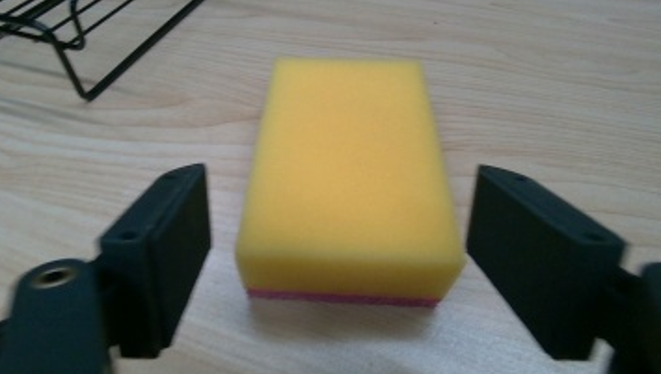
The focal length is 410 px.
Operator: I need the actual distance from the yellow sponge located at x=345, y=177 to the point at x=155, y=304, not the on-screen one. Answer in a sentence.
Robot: As the crow flies, the yellow sponge located at x=345, y=177 to the point at x=155, y=304 is 8.7 centimetres.
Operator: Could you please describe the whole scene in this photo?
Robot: A yellow sponge with a thin pinkish-purple layer at its base rests on a pale wood-grain surface, between the two dark fingers of a gripper. Part of a black wire rack or basket is visible in the upper left corner. The rest of the surface in view is clear.
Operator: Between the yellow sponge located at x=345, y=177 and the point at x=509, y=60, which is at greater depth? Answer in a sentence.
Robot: Of the pair the yellow sponge located at x=345, y=177 and the point at x=509, y=60, the one farther out is the point at x=509, y=60.
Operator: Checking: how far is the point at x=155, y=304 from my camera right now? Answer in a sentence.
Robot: From the lens, the point at x=155, y=304 is about 6.8 centimetres away.
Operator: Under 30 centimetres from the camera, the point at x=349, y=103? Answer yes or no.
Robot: Yes.
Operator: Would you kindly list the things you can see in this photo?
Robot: I can see a yellow sponge, part of a black wire rack or basket, two dark gripper fingers and a pale wood-grain surface.
